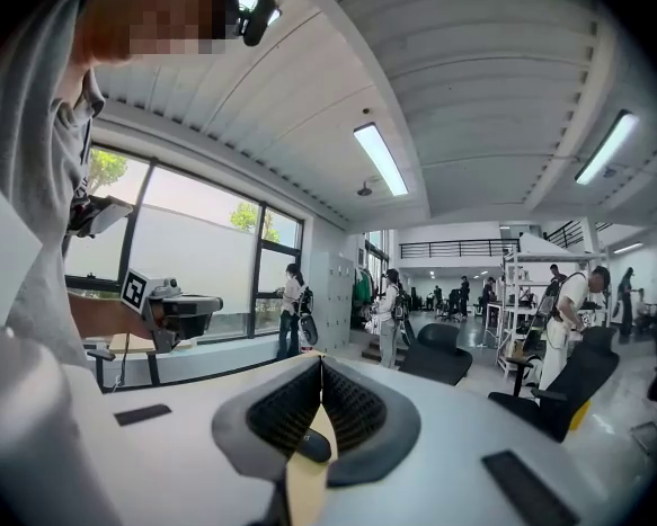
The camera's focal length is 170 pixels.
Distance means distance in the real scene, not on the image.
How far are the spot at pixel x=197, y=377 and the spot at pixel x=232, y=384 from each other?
1.67 m.
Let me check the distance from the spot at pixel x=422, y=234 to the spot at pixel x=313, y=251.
3.11 m.
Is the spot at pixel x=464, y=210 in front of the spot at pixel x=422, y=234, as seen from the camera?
Yes.
